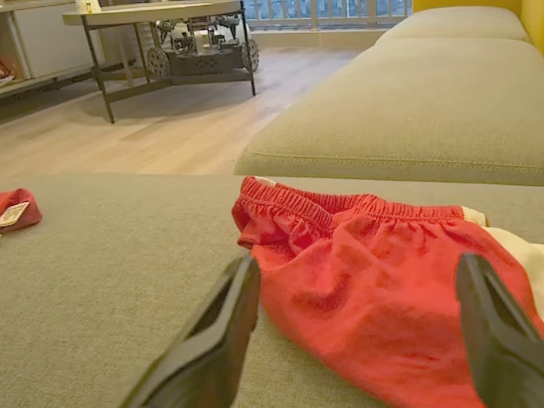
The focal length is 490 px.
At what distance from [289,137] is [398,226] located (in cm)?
49.0

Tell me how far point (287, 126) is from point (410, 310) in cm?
60.0

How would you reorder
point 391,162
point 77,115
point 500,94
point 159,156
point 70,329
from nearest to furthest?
point 70,329, point 391,162, point 500,94, point 159,156, point 77,115

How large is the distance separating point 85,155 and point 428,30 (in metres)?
1.383

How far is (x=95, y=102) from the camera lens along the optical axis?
2.819 meters

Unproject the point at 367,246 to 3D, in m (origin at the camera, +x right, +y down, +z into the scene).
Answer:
(0.060, 0.027, 0.305)

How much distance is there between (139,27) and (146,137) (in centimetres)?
140.8

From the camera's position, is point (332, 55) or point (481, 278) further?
point (332, 55)

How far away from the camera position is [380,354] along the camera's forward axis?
242 millimetres

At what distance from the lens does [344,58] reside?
349.0 cm

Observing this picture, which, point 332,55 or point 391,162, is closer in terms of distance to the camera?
point 391,162

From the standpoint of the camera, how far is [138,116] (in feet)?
8.053

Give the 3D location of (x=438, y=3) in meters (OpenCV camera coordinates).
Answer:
(0.932, -1.130, 2.711)

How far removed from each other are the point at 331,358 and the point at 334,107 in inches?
25.71

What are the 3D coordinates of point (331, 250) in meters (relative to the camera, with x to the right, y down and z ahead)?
(0.036, 0.028, 0.293)

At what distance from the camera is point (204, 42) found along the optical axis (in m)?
3.259

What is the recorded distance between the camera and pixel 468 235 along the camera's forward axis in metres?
0.285

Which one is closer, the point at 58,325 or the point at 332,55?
the point at 58,325

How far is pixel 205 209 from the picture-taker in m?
0.489

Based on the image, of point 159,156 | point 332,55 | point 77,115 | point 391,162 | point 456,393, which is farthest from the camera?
point 332,55

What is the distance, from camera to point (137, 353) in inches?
12.26

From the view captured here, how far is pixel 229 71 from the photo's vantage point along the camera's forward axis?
3.037m

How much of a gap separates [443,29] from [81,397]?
71.70 inches
